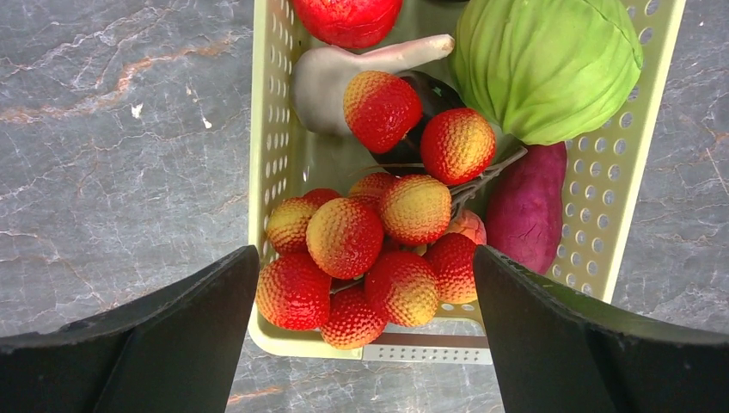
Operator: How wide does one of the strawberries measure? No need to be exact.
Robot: My estimate is 4 cm.
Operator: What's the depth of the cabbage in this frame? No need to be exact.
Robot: 17 cm from the camera.
